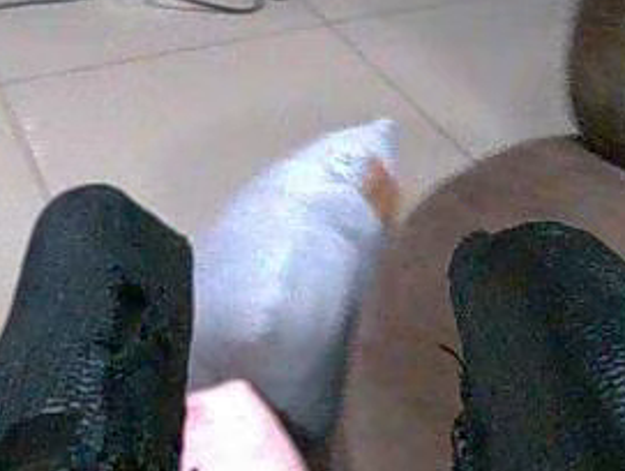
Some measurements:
The scene depth at pixel (603, 379) is 7.1 cm.
Pixel (603, 81) lies at a distance from pixel (372, 176) of about 16.4 cm.
Taking depth into account, pixel (104, 398) and pixel (550, 174) are 59.1 cm apart.
Pixel (550, 174) appears at a camera distance of 63.2 cm.
Judging by eye, pixel (559, 195) is 60.8 cm from the camera.
Between pixel (427, 437) and pixel (372, 176), the one that lies farther from the camera is pixel (372, 176).
In camera coordinates, pixel (603, 81) has a depth of 61.7 cm.
